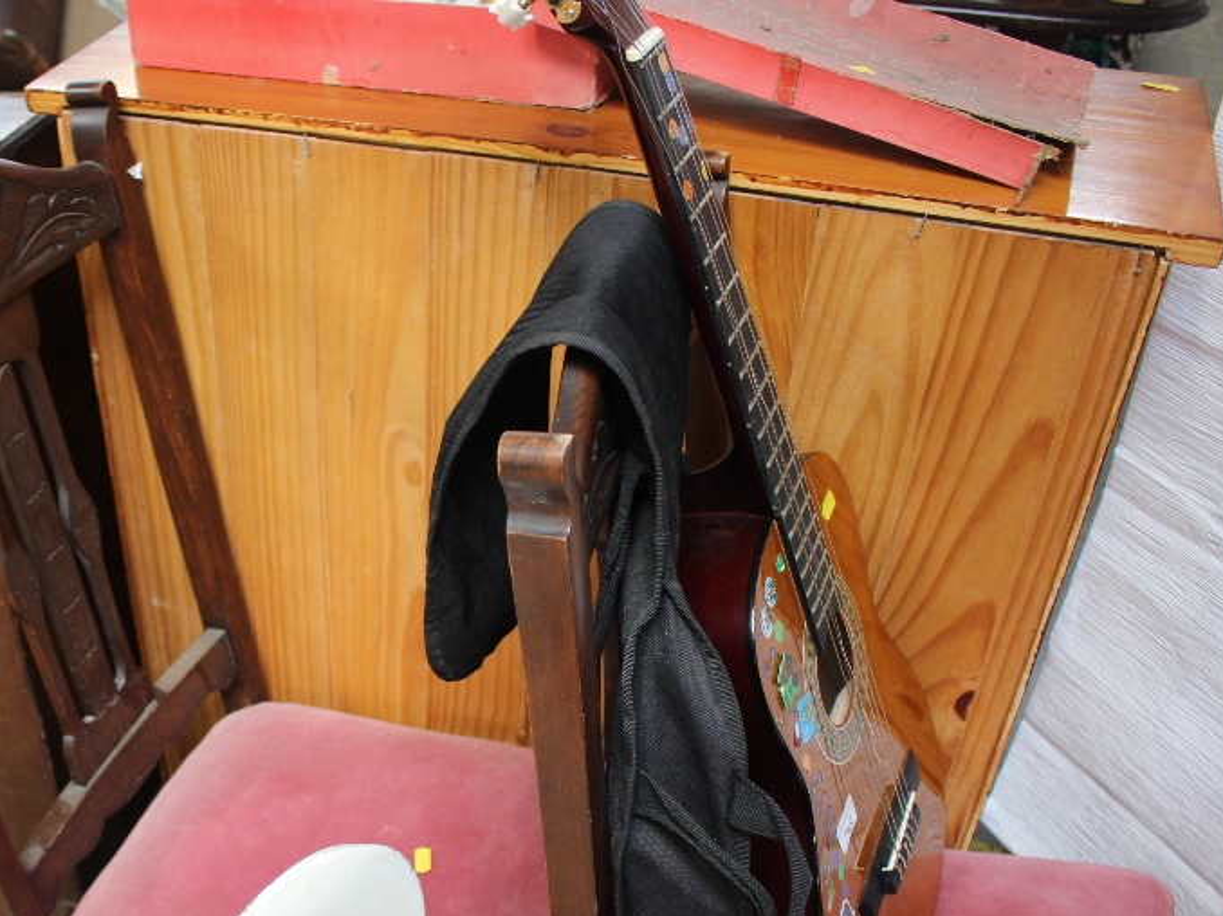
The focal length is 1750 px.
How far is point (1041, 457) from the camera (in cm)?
135.4
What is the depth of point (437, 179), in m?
1.396
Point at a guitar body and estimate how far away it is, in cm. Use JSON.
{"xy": [825, 769], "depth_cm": 123.3}
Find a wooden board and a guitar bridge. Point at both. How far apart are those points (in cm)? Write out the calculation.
Wooden board: pixel (758, 136), depth: about 135.2 cm
Guitar bridge: pixel (891, 846), depth: about 133.7 cm
Offset across the image: about 55.7 cm
Depth offset = 135.2 - 133.7 = 1.5 cm
Distance = sqrt(offset across the image^2 + depth offset^2) = sqrt(55.7^2 + 1.5^2) = 55.7 cm
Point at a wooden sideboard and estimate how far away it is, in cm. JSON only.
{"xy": [460, 247], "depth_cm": 142.7}
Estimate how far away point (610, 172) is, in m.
1.332
